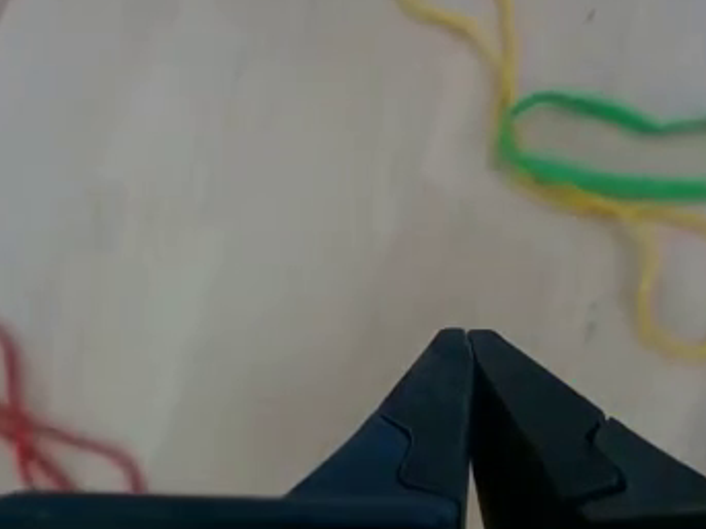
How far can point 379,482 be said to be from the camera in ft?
0.20

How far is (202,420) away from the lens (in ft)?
0.62

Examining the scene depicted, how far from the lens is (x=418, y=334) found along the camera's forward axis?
189mm

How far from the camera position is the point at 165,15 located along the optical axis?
0.21 meters

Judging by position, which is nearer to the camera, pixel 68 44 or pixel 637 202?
pixel 637 202

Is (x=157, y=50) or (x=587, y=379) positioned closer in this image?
(x=587, y=379)

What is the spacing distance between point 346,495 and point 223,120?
0.527ft

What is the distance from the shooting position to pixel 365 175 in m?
0.20

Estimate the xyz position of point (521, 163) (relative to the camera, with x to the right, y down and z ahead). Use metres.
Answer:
(0.049, -0.029, 0.191)

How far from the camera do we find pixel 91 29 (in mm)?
208

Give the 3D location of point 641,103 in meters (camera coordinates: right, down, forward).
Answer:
(0.086, -0.048, 0.192)

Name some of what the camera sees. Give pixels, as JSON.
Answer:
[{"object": "yellow band", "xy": [466, 9]}]

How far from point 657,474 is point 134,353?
162 mm

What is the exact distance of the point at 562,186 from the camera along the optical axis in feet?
0.62

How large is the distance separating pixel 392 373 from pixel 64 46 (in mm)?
142

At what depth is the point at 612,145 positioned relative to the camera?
0.627 feet

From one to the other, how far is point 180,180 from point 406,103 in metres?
0.07
